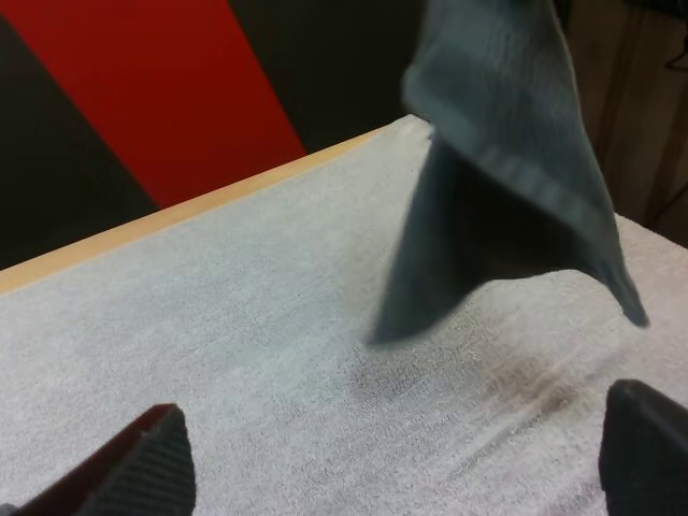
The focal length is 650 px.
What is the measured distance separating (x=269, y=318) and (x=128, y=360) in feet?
0.437

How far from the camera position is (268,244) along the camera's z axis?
2.420ft

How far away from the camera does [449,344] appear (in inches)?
24.22

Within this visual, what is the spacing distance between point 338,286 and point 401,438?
201mm

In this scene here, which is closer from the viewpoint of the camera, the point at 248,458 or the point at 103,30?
the point at 248,458

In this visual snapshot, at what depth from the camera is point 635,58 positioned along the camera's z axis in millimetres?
1448

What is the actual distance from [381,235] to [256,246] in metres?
0.143

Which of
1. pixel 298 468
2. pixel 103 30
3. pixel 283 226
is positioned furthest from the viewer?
pixel 103 30

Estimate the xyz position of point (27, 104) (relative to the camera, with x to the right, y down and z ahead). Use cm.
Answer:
(-50.1, -25.0, 100.2)

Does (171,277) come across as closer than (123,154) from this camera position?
Yes

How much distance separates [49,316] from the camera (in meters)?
0.637

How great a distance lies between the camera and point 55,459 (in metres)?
0.508

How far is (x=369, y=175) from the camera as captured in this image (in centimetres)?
86.7

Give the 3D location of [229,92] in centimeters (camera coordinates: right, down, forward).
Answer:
(-23.1, -31.9, 118.6)

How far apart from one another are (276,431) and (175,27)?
780 mm

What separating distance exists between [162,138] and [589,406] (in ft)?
2.892

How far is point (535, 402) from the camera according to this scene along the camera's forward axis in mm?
562

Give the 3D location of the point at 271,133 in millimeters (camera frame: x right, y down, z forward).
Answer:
(-169, -267, 1289)

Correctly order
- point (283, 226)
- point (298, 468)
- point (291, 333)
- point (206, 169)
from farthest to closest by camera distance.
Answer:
1. point (206, 169)
2. point (283, 226)
3. point (291, 333)
4. point (298, 468)

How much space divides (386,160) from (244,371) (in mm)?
422

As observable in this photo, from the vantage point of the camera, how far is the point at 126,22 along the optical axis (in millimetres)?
1017

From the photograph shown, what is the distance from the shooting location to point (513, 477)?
502 millimetres

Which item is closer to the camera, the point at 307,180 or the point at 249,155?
the point at 307,180
